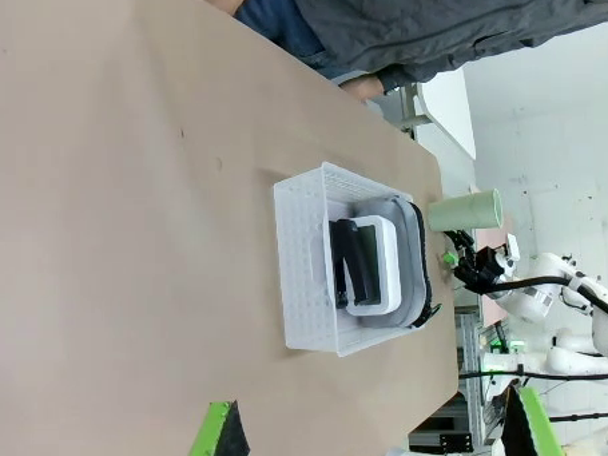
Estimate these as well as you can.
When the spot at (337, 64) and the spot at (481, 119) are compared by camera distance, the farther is the spot at (481, 119).
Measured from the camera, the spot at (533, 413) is 4.7 inches away.
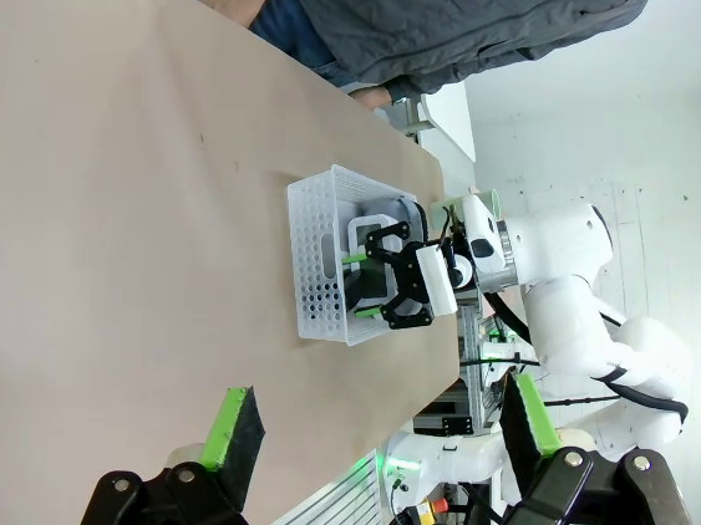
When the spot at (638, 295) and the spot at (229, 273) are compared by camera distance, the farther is the spot at (638, 295).
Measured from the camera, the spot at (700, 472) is 94.8 inches away.
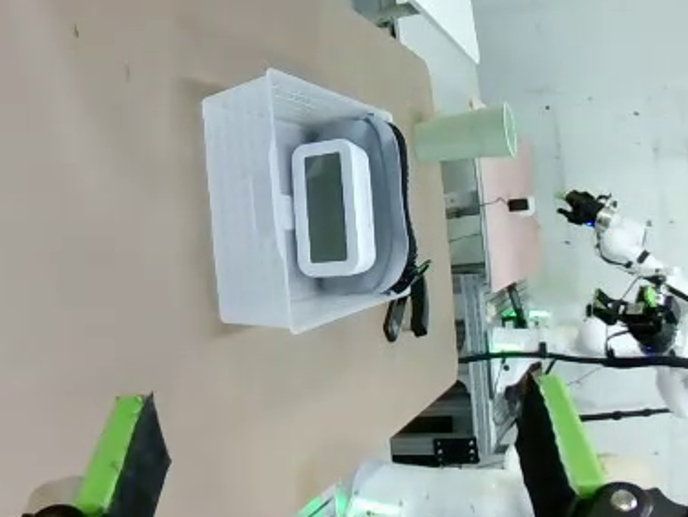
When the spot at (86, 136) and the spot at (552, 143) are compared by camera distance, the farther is the spot at (552, 143).
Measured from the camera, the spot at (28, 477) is 14.0 inches away.
